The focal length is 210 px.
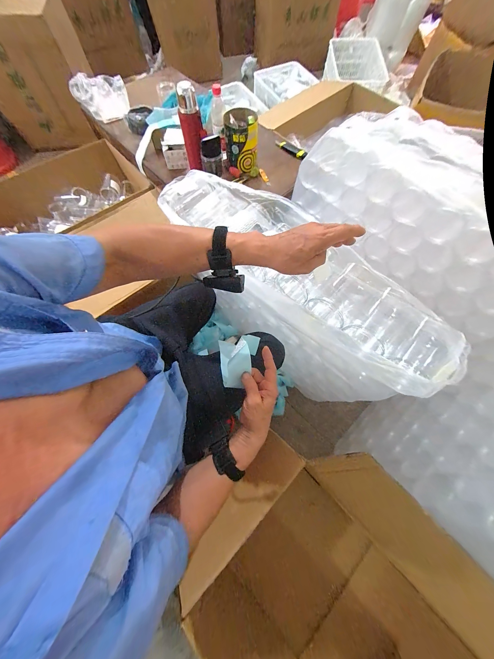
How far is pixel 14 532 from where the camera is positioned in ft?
0.467

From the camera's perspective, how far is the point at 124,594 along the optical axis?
0.184m

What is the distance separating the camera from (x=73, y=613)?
5.90 inches

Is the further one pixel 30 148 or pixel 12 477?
pixel 30 148

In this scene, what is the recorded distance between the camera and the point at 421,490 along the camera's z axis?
465 mm

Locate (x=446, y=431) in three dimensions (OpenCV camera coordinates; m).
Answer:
(0.523, 0.269, 0.557)

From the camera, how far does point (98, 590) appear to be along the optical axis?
0.164 metres

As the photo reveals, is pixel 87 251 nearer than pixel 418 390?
Yes

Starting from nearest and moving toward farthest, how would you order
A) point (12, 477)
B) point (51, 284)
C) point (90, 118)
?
point (12, 477), point (51, 284), point (90, 118)

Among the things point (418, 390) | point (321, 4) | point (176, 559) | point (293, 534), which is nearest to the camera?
point (176, 559)

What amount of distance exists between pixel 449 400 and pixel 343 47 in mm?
2483

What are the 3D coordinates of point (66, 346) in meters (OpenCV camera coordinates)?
(-0.181, 0.017, 0.213)

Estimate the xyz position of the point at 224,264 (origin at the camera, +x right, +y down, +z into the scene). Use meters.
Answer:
(-0.036, -0.103, 0.335)

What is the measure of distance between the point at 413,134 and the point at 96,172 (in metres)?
1.493

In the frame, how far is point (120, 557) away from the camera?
0.184m

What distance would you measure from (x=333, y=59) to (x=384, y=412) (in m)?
2.536

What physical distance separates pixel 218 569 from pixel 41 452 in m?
0.584

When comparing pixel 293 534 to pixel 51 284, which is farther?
pixel 293 534

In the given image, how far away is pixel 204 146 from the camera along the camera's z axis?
29.40 inches

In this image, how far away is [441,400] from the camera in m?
0.681

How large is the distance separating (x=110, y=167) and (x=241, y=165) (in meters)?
0.811

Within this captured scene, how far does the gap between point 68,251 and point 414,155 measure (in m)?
0.768

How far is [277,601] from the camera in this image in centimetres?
84.3
